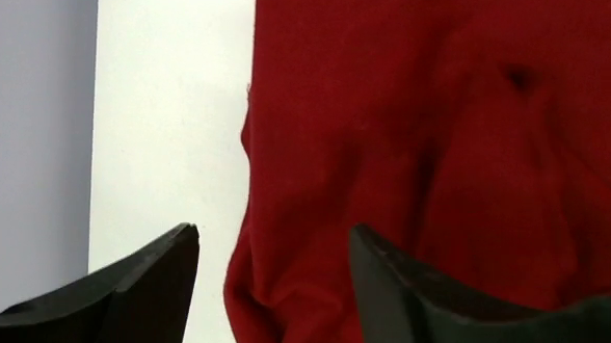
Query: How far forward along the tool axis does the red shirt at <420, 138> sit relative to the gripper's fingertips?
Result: 39 millimetres
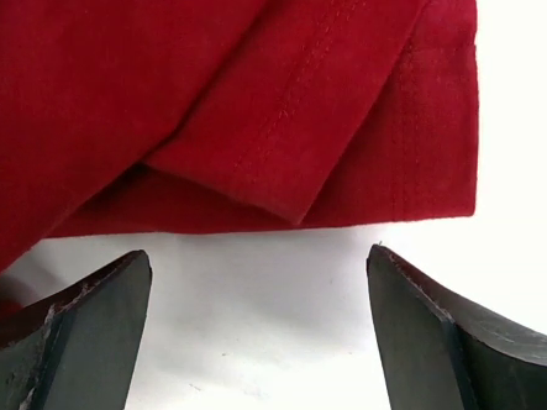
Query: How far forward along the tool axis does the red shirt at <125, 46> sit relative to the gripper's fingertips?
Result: 37 millimetres
